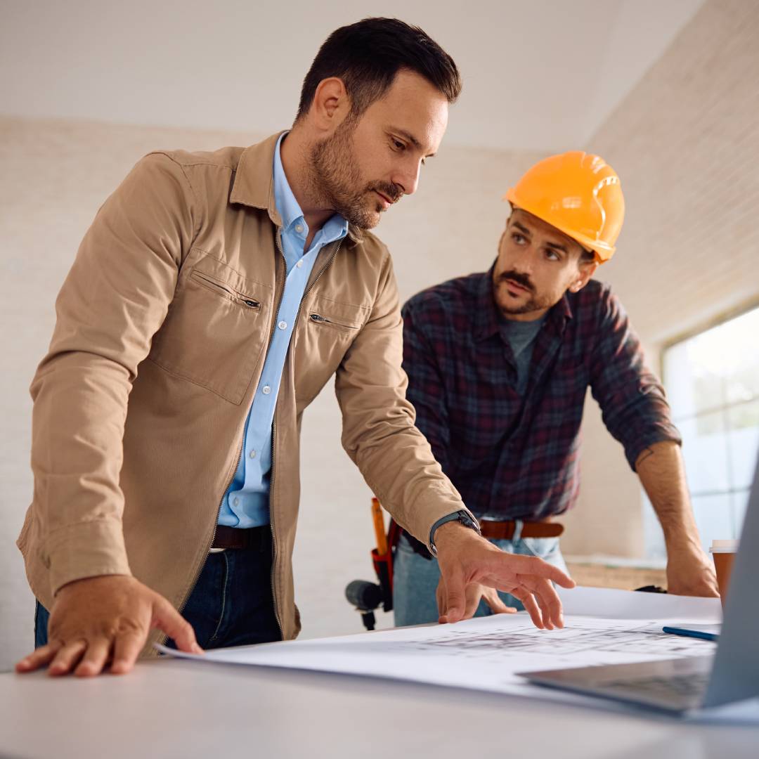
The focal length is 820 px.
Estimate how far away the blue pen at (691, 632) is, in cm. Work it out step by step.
Edges: (663, 632), (719, 631)
Actual size parallel to the image plane ~ 6.4 cm
Size in pixels = sqrt((719 - 663)**2 + (632 - 631)**2) = 56 px
Depth = focal length * actual size / size in pixels = 820 * 6.4 / 56 = 93.7 cm
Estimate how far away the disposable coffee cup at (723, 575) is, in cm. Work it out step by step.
Edges: (732, 540), (721, 604)
Actual size parallel to the image plane ~ 9.1 cm
Size in pixels = sqrt((732 - 721)**2 + (604 - 540)**2) = 65 px
Depth = focal length * actual size / size in pixels = 820 * 9.1 / 65 = 114.8 cm
